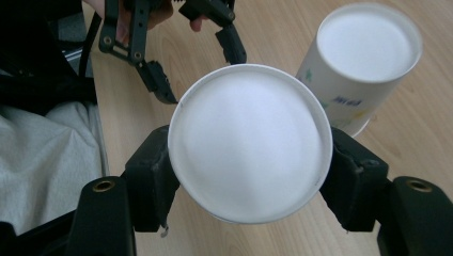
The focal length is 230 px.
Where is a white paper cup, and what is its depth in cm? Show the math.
Pixel: (365, 50)
Edges: (318, 30), (392, 90)
Span in pixels = sqrt((392 - 318)^2 + (90 - 30)^2) = 95 px
Physical span ≈ 5.6 cm
Distance = focal length * physical span / span in pixels = 230 * 5.6 / 95 = 13.6 cm
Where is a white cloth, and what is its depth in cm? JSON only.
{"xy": [52, 154], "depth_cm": 29.2}
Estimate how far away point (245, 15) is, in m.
0.377
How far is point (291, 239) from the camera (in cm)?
26.1
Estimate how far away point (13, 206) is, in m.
0.251
